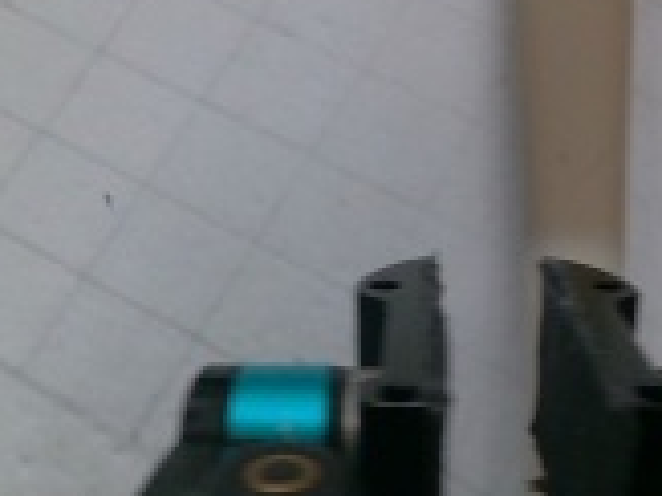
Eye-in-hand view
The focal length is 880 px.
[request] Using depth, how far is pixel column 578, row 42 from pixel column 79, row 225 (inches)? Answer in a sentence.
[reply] The 3D distance between pixel column 578, row 42 and pixel column 79, row 225 comes to 3.8 inches.
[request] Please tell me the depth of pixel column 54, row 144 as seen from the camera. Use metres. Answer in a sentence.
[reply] In camera coordinates, pixel column 54, row 144 has a depth of 0.169 metres.
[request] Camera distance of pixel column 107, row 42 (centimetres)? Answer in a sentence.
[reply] The estimated depth of pixel column 107, row 42 from the camera is 17.6 centimetres.
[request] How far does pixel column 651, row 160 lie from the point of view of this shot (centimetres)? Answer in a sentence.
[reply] In camera coordinates, pixel column 651, row 160 has a depth of 15.6 centimetres.
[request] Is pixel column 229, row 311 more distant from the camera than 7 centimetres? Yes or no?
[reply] yes
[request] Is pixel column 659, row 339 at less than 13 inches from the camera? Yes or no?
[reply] yes
